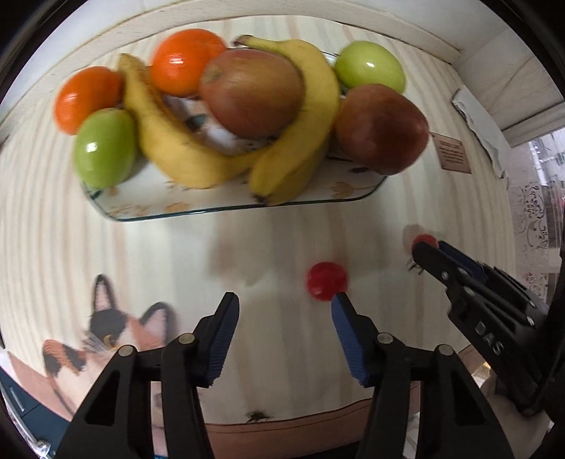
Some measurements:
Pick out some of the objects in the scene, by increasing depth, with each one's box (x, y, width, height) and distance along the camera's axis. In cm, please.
1. yellow banana: [118, 54, 144, 134], 11.2 cm
2. yellow banana: [235, 35, 105, 170], 11.7 cm
3. rectangular glass tray: [83, 96, 303, 125], 13.8 cm
4. red ball: [307, 262, 41, 39], 14.2 cm

